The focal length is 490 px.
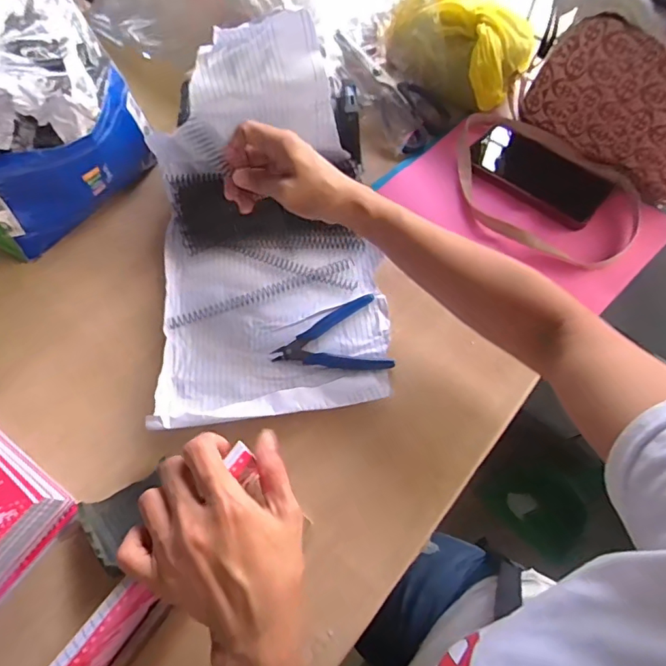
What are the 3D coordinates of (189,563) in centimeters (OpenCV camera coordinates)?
(-7.9, 12.7, 27.0)

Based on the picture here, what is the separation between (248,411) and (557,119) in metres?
0.50

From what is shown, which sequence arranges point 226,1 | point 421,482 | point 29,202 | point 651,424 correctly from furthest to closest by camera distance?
point 226,1
point 29,202
point 421,482
point 651,424

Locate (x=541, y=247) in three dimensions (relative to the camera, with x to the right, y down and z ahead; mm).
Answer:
(238, -98, 563)

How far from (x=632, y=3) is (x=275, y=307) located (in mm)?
453

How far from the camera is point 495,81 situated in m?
0.59

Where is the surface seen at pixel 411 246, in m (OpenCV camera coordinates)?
(0.067, -0.074, 0.423)

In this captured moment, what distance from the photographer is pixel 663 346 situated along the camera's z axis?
882 millimetres

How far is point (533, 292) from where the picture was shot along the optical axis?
386mm

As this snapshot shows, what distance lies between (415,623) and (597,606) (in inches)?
14.61

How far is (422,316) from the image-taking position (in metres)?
0.53

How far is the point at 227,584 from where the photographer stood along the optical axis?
0.27m

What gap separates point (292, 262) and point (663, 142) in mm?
424

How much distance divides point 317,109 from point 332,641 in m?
0.51

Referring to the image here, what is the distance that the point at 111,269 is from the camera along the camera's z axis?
1.873 ft

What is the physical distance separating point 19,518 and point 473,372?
16.95 inches

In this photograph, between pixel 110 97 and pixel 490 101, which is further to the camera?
pixel 490 101

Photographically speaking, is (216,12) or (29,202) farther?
(216,12)

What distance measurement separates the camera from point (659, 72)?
499mm

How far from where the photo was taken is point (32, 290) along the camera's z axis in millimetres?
564

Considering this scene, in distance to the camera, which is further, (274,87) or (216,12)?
(216,12)

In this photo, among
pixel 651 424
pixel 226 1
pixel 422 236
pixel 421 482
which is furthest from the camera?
pixel 226 1

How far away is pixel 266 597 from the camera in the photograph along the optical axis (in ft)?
0.91
